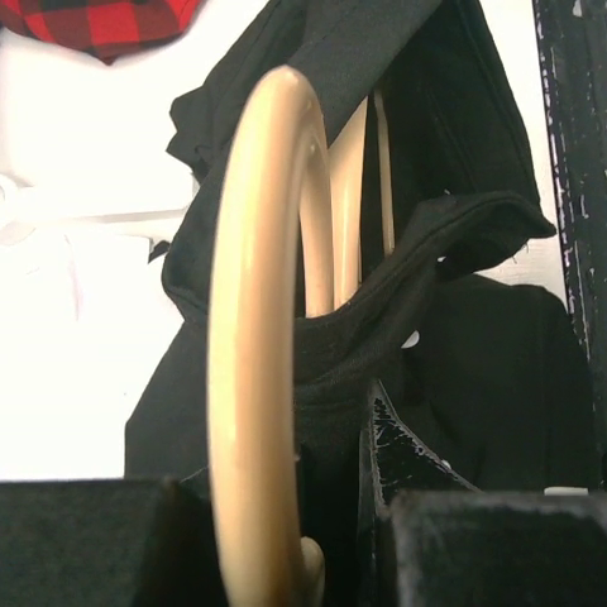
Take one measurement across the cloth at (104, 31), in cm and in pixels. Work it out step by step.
Real size ≈ 15.6 cm
Opposite edges: (13, 31), (183, 31)
Size in the image = 183 - 13 = 170 px
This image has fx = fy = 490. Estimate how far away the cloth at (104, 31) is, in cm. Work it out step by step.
Depth = focal length · real size / size in the image = 490 · 15.6 / 170 = 45.0 cm
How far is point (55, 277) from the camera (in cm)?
34.4
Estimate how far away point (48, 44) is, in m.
0.461
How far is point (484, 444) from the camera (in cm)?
32.9
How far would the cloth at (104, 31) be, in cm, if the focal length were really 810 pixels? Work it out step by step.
Depth = focal length · real size / size in the image = 810 · 15.6 / 170 = 74.3 cm
